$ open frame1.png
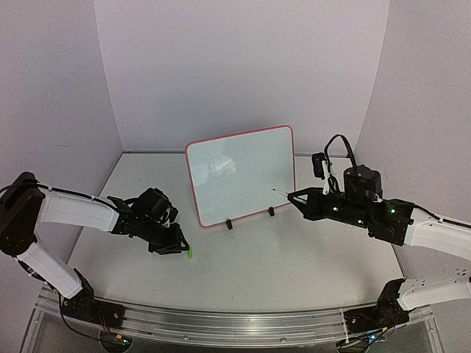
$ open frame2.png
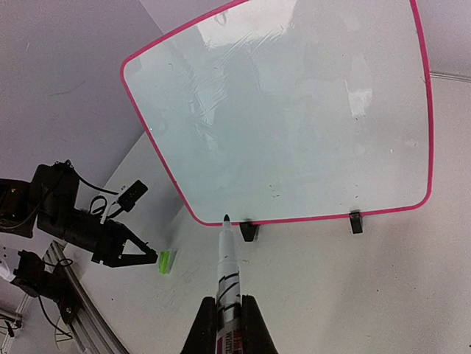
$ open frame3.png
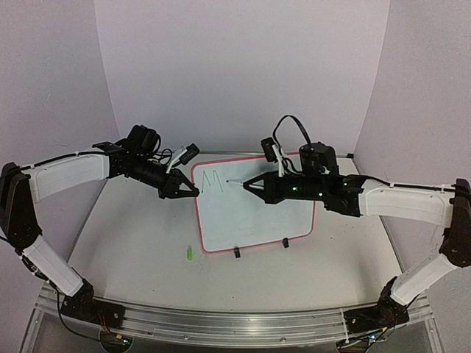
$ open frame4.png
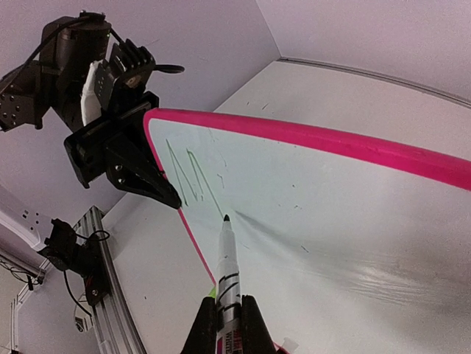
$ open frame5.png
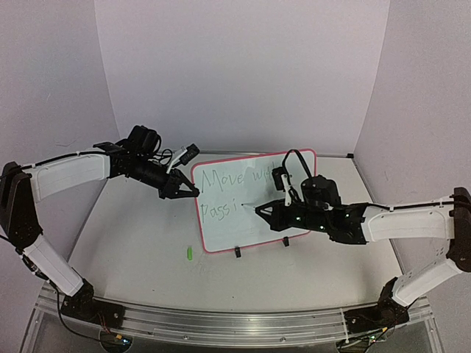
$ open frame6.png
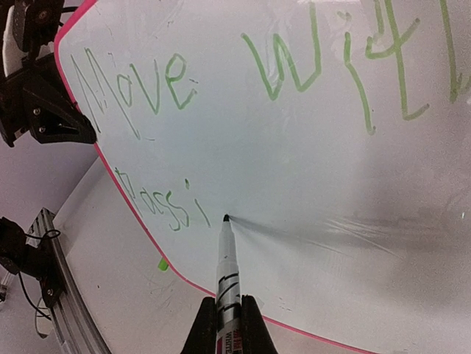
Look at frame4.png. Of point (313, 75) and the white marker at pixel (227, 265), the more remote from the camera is point (313, 75).
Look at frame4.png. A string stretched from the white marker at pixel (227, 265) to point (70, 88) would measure 9.0 inches.
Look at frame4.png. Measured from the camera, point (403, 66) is 17.0 inches away.
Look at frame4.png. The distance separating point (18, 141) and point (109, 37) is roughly 18.9 inches.
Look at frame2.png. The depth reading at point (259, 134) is 11.1 inches.
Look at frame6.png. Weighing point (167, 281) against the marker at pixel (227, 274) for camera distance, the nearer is the marker at pixel (227, 274).
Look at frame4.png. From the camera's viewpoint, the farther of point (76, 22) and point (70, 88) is point (70, 88).
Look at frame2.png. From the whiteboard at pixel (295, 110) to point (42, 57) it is 26.9 inches.
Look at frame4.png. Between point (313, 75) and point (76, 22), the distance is 21.9 inches.
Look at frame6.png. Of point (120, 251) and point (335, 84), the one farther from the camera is point (120, 251).
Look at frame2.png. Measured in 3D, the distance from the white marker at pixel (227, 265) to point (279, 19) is 8.5 inches.
